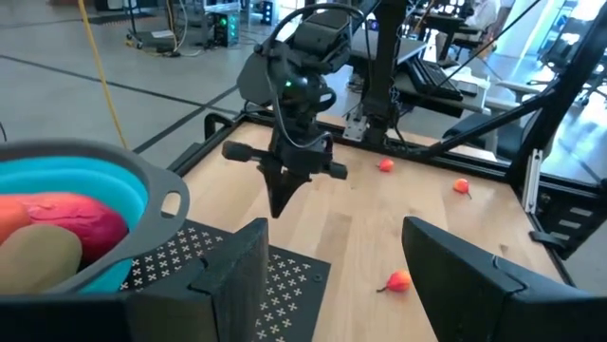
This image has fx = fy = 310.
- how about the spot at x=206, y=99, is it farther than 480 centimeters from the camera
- no
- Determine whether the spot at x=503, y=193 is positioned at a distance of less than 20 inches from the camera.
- no
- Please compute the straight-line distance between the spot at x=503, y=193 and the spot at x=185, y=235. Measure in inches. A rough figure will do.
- roughly 29 inches
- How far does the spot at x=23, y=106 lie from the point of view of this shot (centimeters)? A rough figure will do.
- roughly 248 centimeters
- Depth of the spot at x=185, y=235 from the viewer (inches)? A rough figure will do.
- roughly 13 inches
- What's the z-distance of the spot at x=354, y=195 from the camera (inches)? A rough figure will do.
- roughly 25 inches
